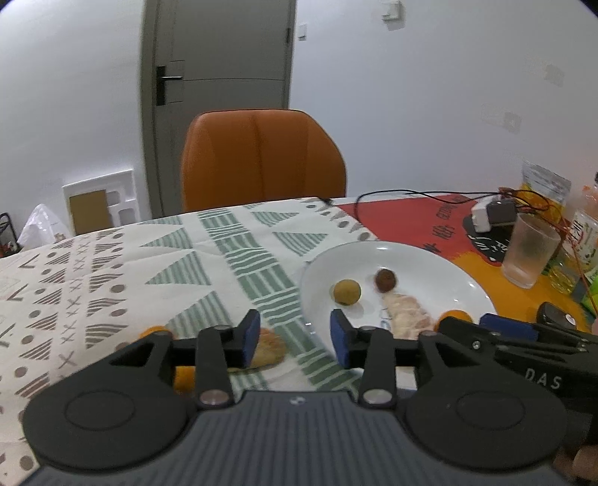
From the camera, how far is the spot at (x=353, y=97)? Answer in a sentence.
=> The camera sees the spot at (x=353, y=97) at a depth of 106.3 cm.
The spot at (x=97, y=282) — depth? Answer in a sentence.
=> Along the camera's viewing axis, the spot at (x=97, y=282) is 27.3 cm out.
Do you think the spot at (x=494, y=171) or the spot at (x=77, y=130) is closer to the camera? Answer in a sentence.
=> Weighing the spot at (x=494, y=171) against the spot at (x=77, y=130) for camera distance, the nearer is the spot at (x=494, y=171).
